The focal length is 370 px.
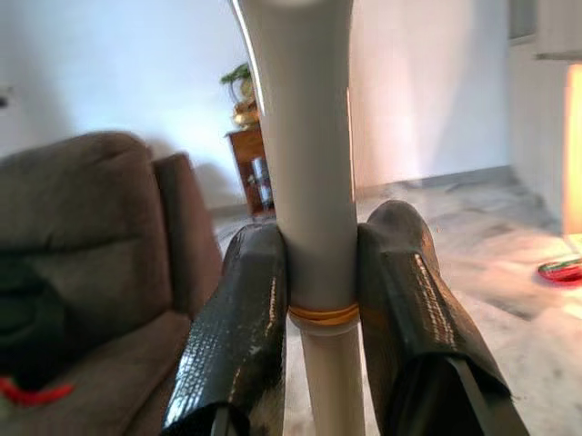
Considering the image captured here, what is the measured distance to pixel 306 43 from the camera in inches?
2.60

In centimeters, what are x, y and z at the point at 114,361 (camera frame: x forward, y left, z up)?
(74.5, 37.1, -29.6)

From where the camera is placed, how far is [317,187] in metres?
0.08

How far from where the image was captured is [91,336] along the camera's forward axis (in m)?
0.78

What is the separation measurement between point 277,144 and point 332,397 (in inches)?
3.26

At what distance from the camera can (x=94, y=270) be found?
31.03 inches

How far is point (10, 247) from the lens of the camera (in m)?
0.83

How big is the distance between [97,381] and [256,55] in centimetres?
82.2

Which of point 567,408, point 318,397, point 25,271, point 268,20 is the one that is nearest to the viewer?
point 268,20

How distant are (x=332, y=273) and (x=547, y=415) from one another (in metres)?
1.27

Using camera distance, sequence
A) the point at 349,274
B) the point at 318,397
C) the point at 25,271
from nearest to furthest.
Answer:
the point at 349,274 < the point at 318,397 < the point at 25,271

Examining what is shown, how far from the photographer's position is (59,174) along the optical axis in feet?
2.57

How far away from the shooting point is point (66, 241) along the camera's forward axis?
79.6cm

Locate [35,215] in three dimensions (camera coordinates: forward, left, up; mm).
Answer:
(797, 569, 2)

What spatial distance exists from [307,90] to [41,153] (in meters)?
0.94

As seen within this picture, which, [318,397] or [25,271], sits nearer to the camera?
[318,397]

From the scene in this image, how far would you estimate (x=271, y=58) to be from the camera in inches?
2.79

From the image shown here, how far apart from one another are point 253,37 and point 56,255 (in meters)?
0.92

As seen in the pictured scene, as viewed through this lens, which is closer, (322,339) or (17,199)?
(322,339)

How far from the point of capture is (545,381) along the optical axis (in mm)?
1124

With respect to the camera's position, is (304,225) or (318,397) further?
(318,397)

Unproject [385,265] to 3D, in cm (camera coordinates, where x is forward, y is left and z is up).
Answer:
(8.0, -1.9, -1.1)
